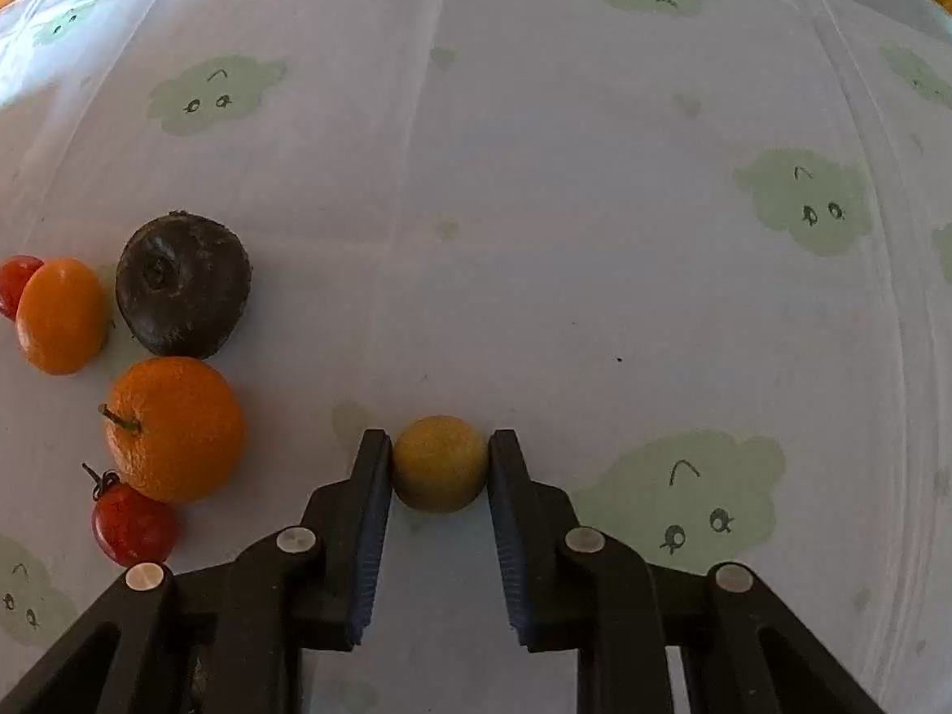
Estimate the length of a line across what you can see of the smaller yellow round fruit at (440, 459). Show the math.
True span ≈ 2.4 cm
Edges: (440, 415), (440, 513)
Apparent span = 513 − 415 = 98 px
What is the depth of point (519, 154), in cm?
15.5
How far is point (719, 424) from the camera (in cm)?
12.3
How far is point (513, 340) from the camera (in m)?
0.136
